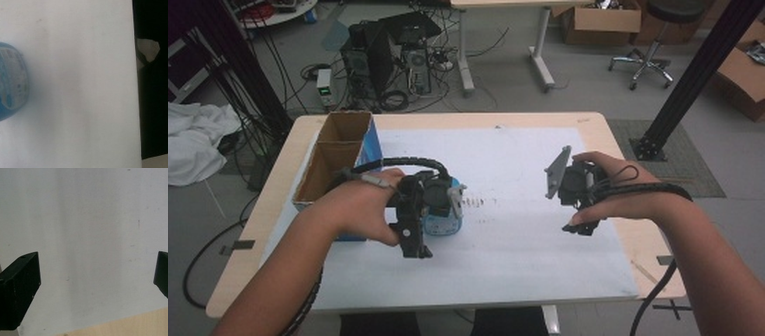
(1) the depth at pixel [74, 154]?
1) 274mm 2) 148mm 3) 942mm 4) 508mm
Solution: 1
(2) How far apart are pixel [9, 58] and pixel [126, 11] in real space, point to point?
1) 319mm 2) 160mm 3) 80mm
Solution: 2
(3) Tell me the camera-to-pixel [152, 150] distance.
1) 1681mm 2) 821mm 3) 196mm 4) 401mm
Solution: 4
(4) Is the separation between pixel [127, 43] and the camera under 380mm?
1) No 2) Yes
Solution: 2
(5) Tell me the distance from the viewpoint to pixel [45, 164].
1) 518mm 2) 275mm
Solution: 2
